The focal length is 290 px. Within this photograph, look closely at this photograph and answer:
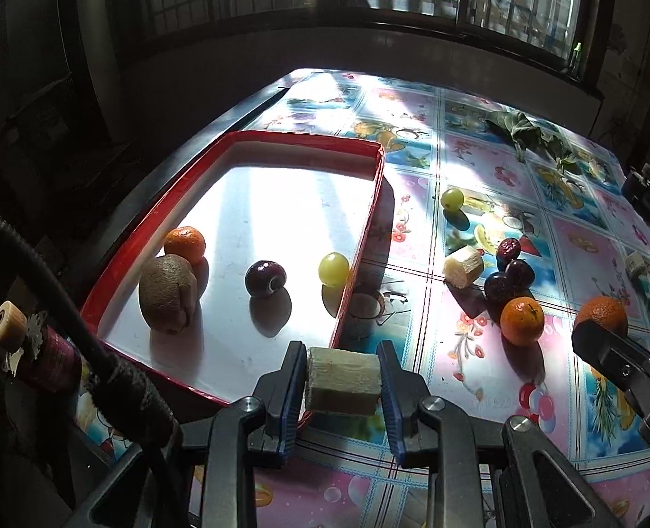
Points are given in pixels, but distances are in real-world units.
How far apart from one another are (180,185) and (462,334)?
303 mm

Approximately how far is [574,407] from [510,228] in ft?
0.627

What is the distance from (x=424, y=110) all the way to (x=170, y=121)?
1.637 meters

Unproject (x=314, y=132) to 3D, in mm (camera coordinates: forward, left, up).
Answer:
(393, 17, 191)

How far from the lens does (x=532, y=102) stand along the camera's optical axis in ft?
3.086

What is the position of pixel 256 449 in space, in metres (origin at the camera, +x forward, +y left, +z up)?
(0.065, 0.019, -0.049)

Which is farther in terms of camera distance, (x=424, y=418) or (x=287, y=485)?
(x=287, y=485)

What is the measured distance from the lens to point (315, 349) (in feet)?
0.366

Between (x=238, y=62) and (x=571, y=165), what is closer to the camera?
(x=571, y=165)

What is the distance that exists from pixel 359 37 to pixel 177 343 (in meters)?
1.356

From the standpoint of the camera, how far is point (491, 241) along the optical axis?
0.249m

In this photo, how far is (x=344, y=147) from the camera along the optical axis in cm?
31.9

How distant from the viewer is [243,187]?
0.305m

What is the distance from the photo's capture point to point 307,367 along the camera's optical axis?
109 mm

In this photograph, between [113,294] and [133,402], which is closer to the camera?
[133,402]

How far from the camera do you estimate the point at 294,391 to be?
8.8 cm

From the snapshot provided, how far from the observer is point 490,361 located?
0.176m
